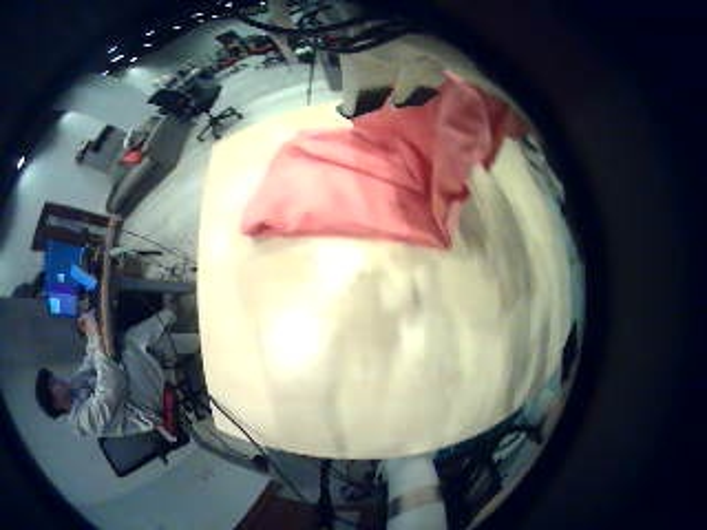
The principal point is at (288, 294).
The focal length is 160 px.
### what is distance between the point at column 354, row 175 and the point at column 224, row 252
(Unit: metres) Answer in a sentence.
Measured in 3D, the distance from the point at column 354, row 175 to the point at column 224, row 252 is 0.264 m.

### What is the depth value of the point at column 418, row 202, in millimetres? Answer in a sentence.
Relative to the camera, the point at column 418, row 202 sits at a depth of 175 mm.

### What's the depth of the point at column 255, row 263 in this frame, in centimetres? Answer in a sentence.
In camera coordinates, the point at column 255, row 263 has a depth of 27.6 cm.

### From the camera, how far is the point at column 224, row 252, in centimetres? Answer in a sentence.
The camera is separated from the point at column 224, row 252 by 30.1 cm.

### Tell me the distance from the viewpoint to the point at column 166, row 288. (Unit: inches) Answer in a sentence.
In this image, the depth of the point at column 166, row 288 is roughly 36.3 in.

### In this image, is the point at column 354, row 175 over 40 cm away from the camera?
No.

